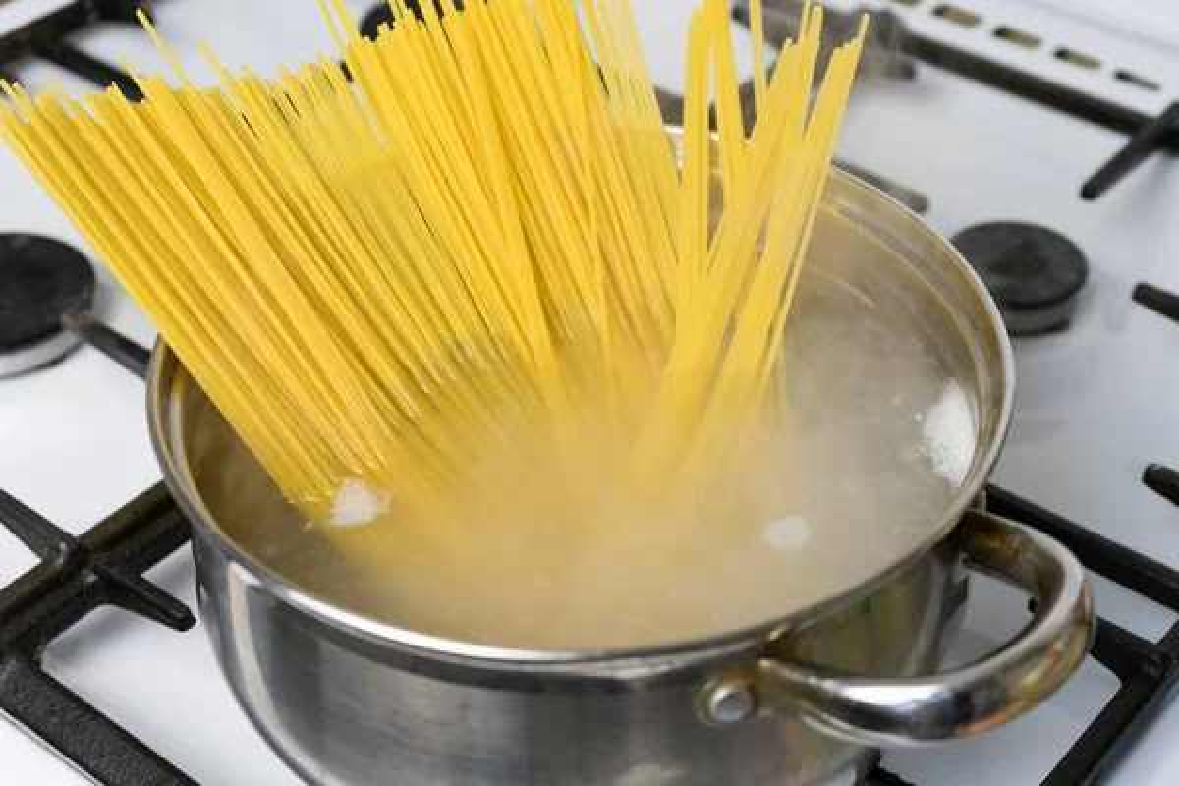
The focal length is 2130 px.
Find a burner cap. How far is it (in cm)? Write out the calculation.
Pixel: (1026, 274)
Opposite edges: (971, 226), (1071, 311)
Span in pixels = √((1071 − 971)² + (311 − 226)²) = 131 px
Real span ≈ 4.7 cm
Distance from the camera = focal length × real span ÷ span in pixels = 2130 × 4.7 ÷ 131 = 76.4 cm
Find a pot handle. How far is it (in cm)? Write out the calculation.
Pixel: (961, 684)
Opposite edges: (714, 704), (1087, 590)
Span in pixels = √((1087 − 714)² + (704 − 590)²) = 390 px
Real span ≈ 9.4 cm
Distance from the camera = focal length × real span ÷ span in pixels = 2130 × 9.4 ÷ 390 = 51.3 cm
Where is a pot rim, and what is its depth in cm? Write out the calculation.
Pixel: (584, 657)
Opposite edges: (201, 568), (991, 468)
Span in pixels = √((991 − 201)² + (568 − 468)²) = 796 px
Real span ≈ 19.4 cm
Distance from the camera = focal length × real span ÷ span in pixels = 2130 × 19.4 ÷ 796 = 51.9 cm
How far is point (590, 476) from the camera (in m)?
0.632
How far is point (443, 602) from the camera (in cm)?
58.8
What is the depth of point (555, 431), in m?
0.643
